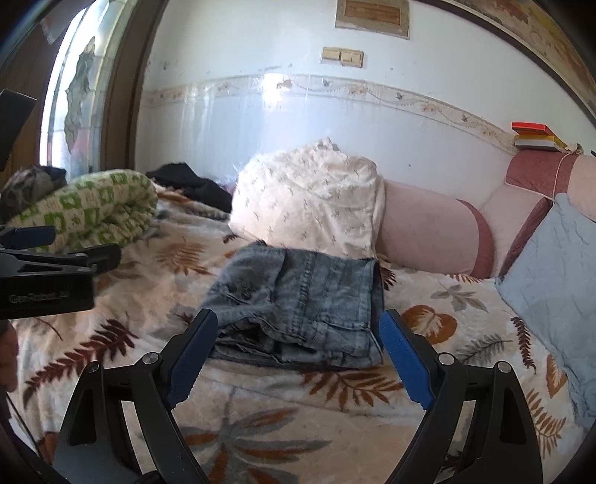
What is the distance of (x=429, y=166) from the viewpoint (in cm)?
74.8

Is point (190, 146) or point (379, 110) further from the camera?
point (190, 146)

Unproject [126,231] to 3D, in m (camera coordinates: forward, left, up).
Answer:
(0.415, 0.386, 0.040)

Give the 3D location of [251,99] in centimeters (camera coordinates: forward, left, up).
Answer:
(81.6, 19.0, 63.3)

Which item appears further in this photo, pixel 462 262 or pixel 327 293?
pixel 462 262

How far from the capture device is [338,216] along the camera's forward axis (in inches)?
20.25

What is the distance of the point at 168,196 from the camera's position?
24.34 inches

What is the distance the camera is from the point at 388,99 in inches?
27.44

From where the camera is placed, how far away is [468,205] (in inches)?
25.72

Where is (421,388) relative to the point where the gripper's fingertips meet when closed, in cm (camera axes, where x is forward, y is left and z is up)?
(-6.6, -4.5, -1.5)

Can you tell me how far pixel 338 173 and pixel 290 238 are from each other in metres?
0.23

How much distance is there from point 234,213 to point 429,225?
53.8 centimetres

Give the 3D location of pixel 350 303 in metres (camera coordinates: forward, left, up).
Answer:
(0.290, -0.071, -0.073)

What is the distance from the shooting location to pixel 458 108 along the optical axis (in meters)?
0.62

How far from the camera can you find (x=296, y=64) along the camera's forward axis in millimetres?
721

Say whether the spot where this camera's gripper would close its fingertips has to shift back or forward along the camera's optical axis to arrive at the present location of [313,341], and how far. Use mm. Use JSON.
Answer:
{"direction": "forward", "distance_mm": 101}

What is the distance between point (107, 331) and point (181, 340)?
240mm

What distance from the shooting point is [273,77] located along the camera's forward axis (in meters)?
0.76

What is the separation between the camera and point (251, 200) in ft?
1.86

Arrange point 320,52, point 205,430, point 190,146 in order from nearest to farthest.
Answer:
1. point 205,430
2. point 320,52
3. point 190,146

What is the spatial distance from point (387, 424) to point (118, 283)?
436mm

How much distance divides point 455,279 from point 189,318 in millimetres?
645

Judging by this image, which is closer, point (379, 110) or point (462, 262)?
point (462, 262)

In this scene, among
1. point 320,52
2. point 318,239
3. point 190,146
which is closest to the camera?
point 318,239

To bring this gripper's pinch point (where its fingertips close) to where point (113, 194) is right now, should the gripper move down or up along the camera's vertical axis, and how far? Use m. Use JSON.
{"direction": "up", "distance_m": 0.148}

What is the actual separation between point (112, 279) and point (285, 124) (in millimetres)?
809

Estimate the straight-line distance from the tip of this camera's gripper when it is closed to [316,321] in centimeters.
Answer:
14.6
